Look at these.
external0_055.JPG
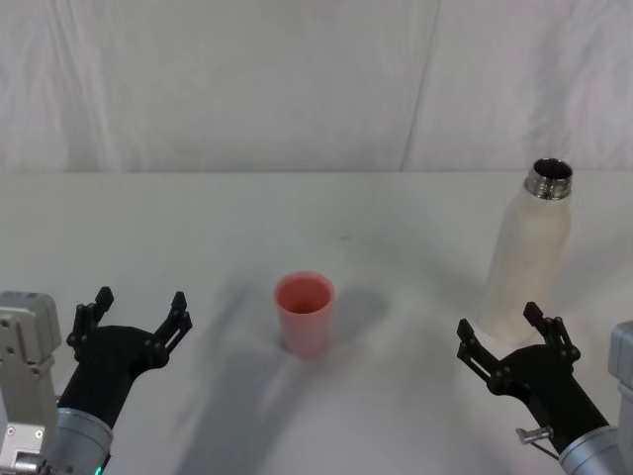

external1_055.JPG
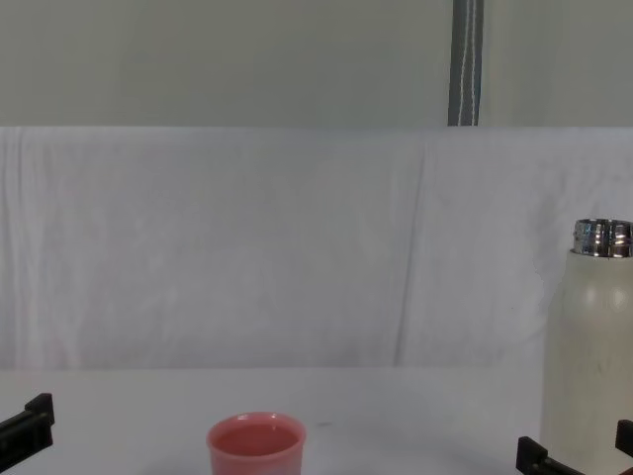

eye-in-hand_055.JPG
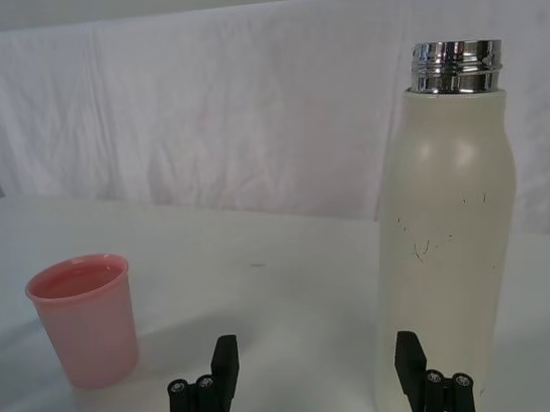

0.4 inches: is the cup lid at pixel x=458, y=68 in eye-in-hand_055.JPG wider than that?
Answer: yes
